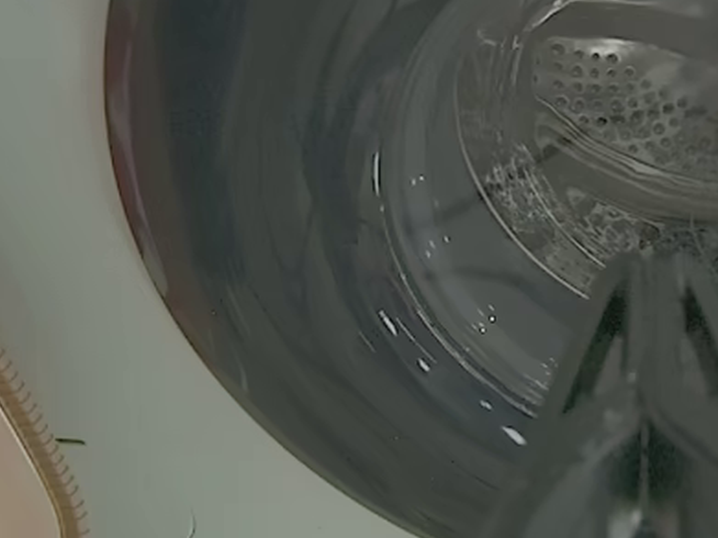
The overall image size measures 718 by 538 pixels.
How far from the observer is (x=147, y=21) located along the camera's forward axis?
0.35 m

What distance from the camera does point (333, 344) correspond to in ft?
1.44

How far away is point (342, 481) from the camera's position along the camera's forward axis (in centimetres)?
48.8

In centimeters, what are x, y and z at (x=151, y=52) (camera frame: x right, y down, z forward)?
(-7.2, -7.9, 36.0)

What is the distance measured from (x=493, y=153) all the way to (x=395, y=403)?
13.5 cm

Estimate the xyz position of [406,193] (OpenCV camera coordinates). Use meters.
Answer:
(0.021, -0.033, 0.406)

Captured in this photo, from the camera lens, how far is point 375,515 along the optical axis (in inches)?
21.28

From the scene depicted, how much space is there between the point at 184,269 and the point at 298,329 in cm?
5.5

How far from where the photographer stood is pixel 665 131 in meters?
0.39

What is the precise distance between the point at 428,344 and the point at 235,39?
0.565ft

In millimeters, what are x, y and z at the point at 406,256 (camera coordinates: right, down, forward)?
(23, -6, 424)

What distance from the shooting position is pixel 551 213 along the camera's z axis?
43.4cm

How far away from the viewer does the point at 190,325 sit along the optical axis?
435mm

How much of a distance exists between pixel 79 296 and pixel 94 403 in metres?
0.08

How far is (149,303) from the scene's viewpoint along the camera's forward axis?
1.569 feet

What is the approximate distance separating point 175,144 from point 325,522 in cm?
27.0

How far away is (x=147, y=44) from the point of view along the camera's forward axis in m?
0.36

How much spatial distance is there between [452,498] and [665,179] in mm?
203
